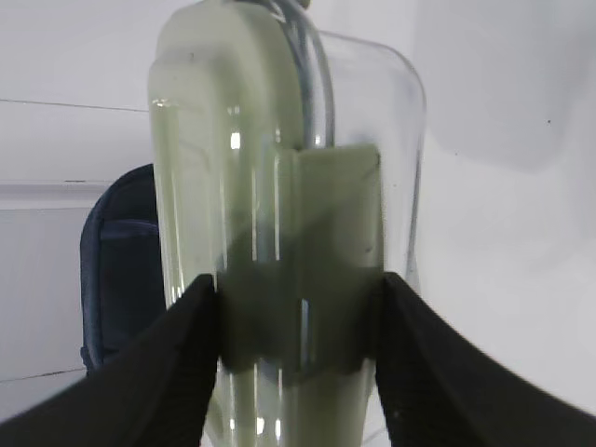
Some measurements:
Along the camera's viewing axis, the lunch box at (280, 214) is 95mm out.
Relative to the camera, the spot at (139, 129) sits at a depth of 886mm.
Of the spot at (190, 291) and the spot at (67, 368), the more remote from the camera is the spot at (67, 368).
